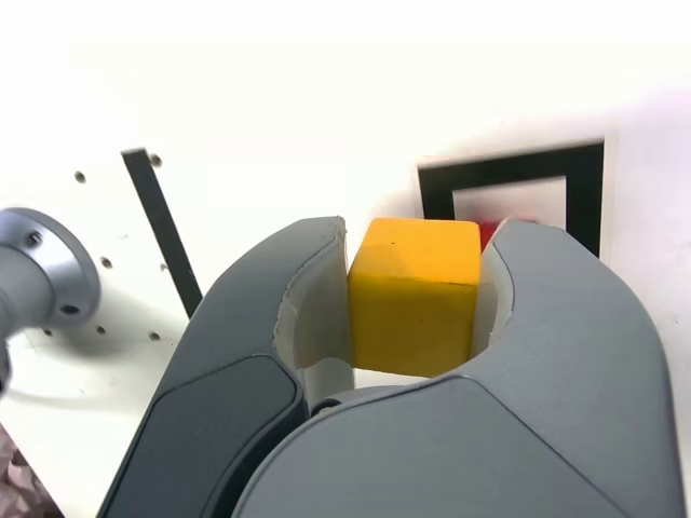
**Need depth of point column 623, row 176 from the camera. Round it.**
approx. 22cm

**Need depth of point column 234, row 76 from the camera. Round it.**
approx. 24cm

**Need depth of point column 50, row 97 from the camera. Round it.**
approx. 27cm

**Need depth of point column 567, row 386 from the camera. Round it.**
approx. 6cm

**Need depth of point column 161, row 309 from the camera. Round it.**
approx. 33cm

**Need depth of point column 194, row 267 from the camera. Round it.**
approx. 31cm

